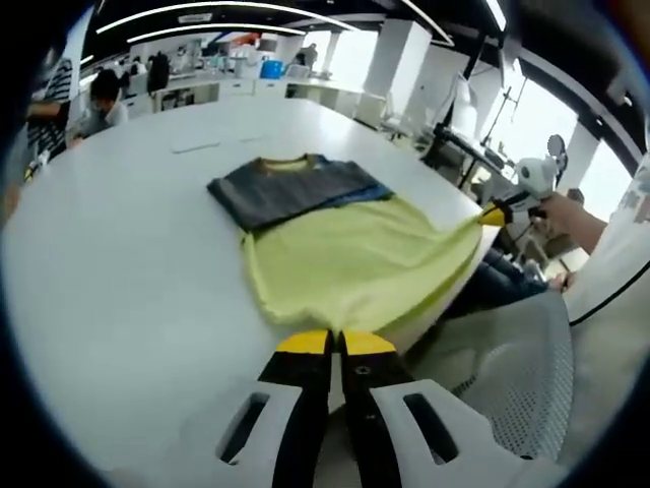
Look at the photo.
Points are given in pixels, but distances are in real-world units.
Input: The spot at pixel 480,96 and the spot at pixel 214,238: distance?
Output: 15 feet
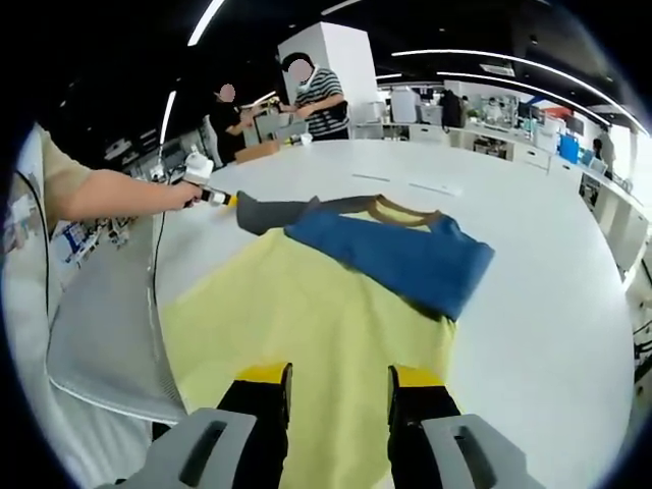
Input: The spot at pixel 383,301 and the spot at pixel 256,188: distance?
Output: 2 feet
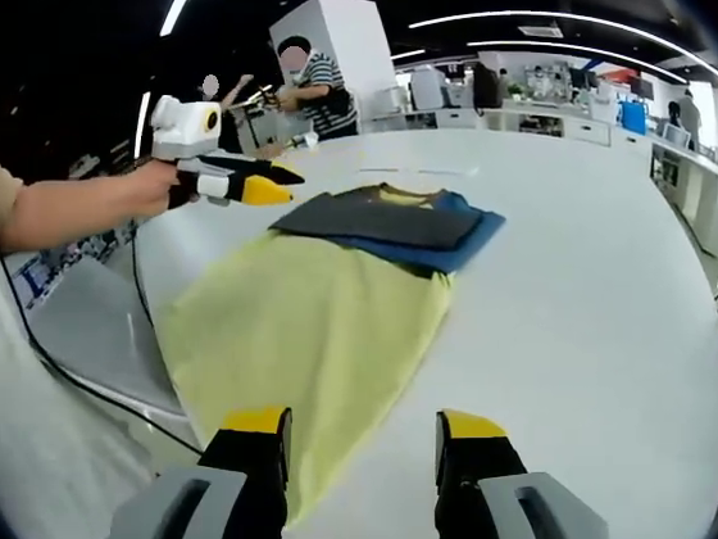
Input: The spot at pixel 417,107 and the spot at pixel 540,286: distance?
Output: 9 feet
